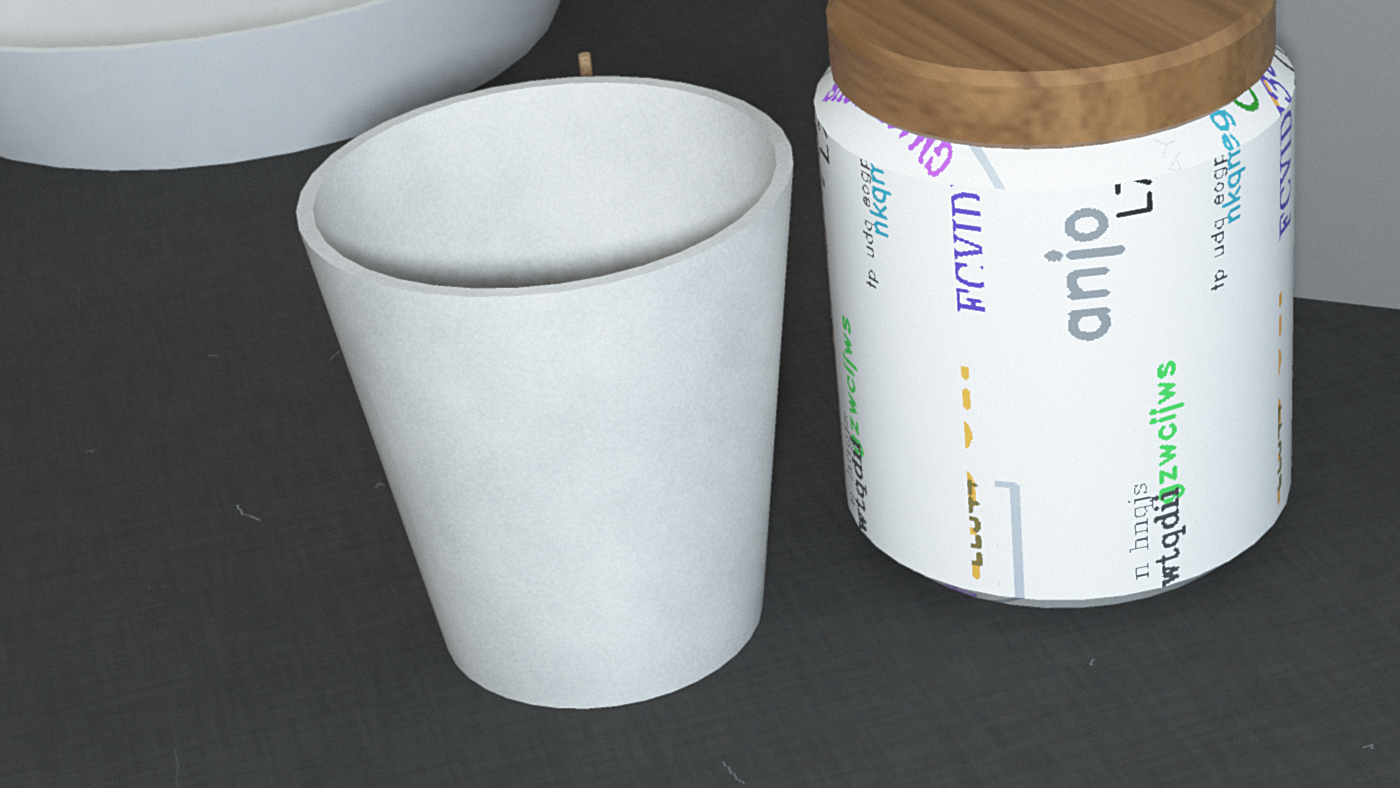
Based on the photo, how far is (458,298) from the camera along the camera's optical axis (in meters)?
0.470

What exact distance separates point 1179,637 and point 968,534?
0.144ft

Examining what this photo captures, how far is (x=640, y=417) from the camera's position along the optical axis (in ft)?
1.599

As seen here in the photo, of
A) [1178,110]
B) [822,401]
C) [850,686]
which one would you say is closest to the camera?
[1178,110]

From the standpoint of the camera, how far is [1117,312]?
1.643 feet

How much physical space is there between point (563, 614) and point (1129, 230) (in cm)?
12.3

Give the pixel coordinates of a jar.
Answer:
(1060,287)

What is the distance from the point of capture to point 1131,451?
51.6 cm

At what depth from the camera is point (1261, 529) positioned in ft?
1.782

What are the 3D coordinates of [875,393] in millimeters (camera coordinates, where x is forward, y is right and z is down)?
(533, 33, 0)

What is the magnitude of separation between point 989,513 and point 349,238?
0.130 meters

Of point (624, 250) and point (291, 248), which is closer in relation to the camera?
point (624, 250)

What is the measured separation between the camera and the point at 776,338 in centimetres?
51.1

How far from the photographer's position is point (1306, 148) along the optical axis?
0.618m

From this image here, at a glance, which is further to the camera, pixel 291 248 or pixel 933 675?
pixel 291 248

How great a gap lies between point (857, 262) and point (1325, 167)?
0.148 metres

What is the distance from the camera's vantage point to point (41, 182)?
75.8 cm

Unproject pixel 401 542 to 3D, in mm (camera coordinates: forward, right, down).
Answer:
(583, -62, 31)
